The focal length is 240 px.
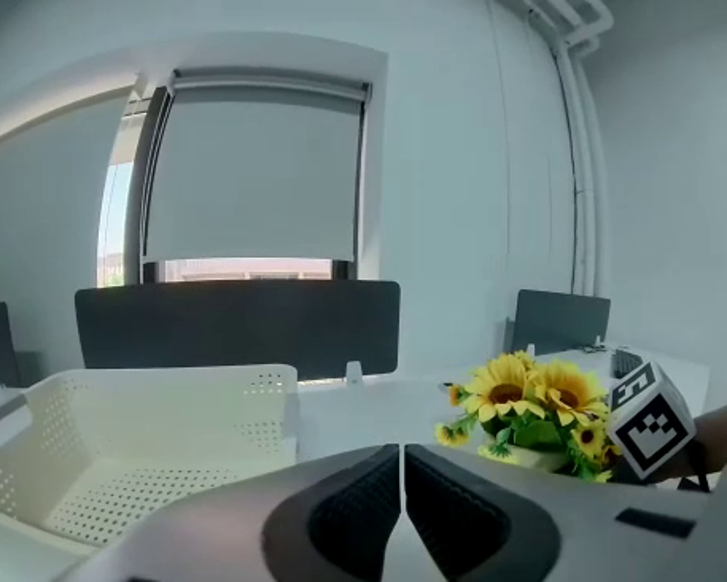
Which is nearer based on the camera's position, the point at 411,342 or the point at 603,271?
the point at 411,342

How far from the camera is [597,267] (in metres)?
0.914

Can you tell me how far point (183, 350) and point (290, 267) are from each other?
475 millimetres

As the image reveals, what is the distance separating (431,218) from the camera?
70.0cm

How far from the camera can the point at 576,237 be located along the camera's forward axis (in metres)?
0.949

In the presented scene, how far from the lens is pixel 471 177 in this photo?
29.18 inches

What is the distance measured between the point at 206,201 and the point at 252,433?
2.376 feet

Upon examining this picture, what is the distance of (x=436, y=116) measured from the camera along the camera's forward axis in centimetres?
69.5

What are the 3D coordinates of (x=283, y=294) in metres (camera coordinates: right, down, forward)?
(-0.168, 0.006, 0.508)

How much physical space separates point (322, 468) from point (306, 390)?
48.4 cm

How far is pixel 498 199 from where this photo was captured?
782 millimetres

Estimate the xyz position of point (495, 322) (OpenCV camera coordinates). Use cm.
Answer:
(48.5, 10.6, 79.8)

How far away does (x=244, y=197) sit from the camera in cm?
73.5

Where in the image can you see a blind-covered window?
(255, 180)

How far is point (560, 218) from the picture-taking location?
36.04 inches

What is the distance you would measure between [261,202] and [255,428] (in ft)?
2.249

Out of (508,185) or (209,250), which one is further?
(508,185)

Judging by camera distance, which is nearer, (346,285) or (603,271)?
(346,285)
